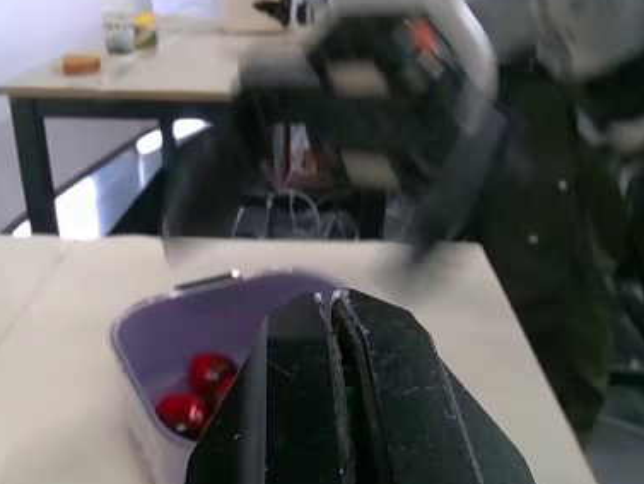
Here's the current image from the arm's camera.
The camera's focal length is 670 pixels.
deeper object, the spot at (344,315) vs the spot at (26,146)	spot at (26,146)
depth to the spot at (345,413) (cm)	6.7
the spot at (284,329) depth from viewpoint (cm)	7.7
the spot at (250,77) camera depth (cm)	24.3
range the spot at (26,146) to the spot at (590,74) (cm)	107.7
the spot at (590,74) or the spot at (328,339) in front	spot at (328,339)
